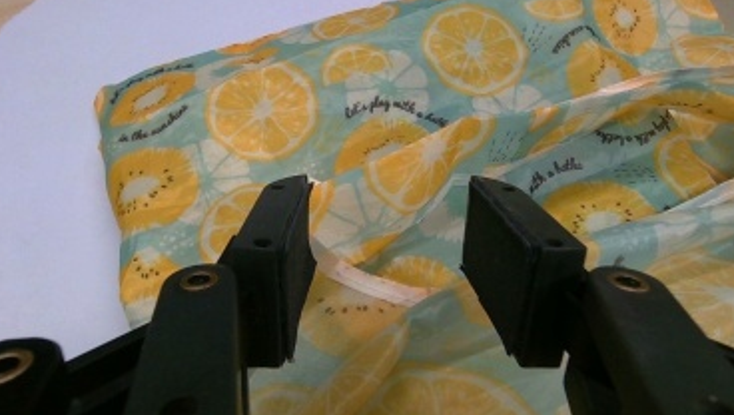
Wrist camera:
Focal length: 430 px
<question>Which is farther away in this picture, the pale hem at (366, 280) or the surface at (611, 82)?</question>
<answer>The surface at (611, 82)</answer>
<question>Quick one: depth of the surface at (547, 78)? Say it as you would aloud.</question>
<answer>Twenty-one centimetres</answer>
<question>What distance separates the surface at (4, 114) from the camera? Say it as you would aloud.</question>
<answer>Twenty-four centimetres</answer>
